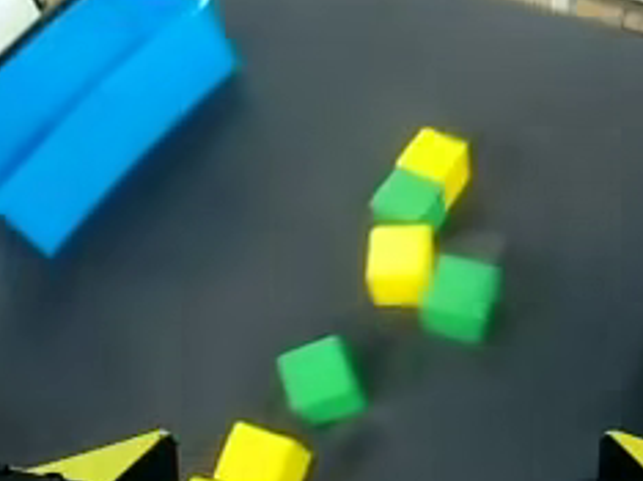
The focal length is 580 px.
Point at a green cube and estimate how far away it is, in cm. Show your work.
Position in the image: (317, 383)
Edges: (306, 345), (333, 421)
Apparent size = sqrt((333 - 306)^2 + (421 - 345)^2) = 81 px
Actual size ≈ 3.8 cm
Distance from the camera = focal length * actual size / apparent size = 580 * 3.8 / 81 = 27.2 cm
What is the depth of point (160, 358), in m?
0.310
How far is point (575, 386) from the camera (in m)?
0.267
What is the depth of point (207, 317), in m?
0.321
